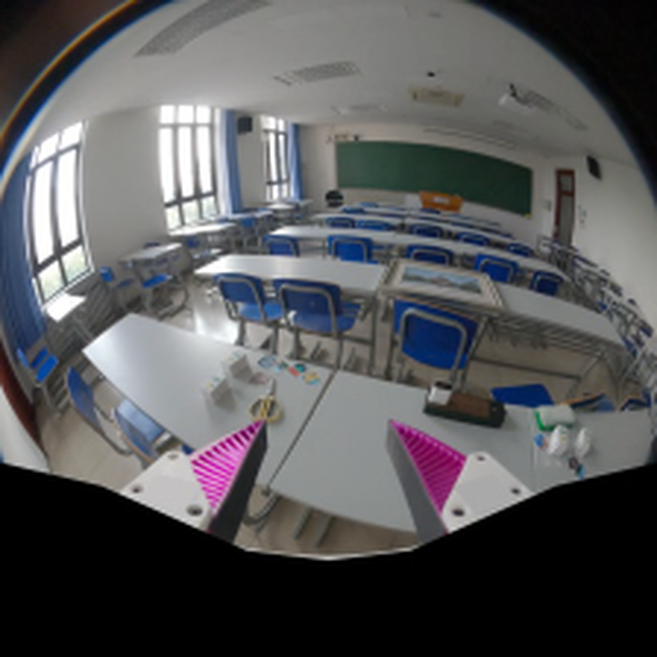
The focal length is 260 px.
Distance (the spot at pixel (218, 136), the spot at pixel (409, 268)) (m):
4.61
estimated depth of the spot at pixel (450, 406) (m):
0.57
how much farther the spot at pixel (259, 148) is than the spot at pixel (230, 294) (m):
2.96
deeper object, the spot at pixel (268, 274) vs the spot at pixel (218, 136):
spot at pixel (218, 136)
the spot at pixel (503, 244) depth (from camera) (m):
2.29
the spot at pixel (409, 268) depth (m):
1.40
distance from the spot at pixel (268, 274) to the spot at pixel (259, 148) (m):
4.88
